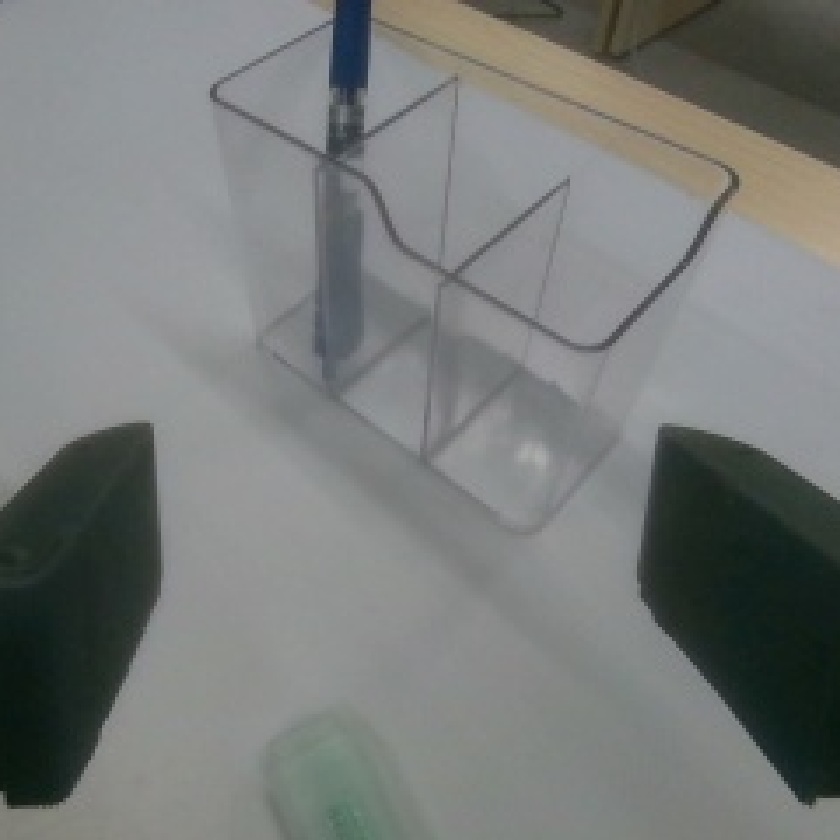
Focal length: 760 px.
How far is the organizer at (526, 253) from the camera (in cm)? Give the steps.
Physical span: about 11.3 cm
Edge pixels: (347, 407), (503, 75)
Span in pixels = sqrt((503 - 347)^2 + (407 - 75)^2) = 367 px
Depth = focal length * physical span / span in pixels = 760 * 11.3 / 367 = 23.4 cm
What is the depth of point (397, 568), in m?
0.232
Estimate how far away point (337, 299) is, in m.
0.226
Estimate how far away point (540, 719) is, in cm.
20.4
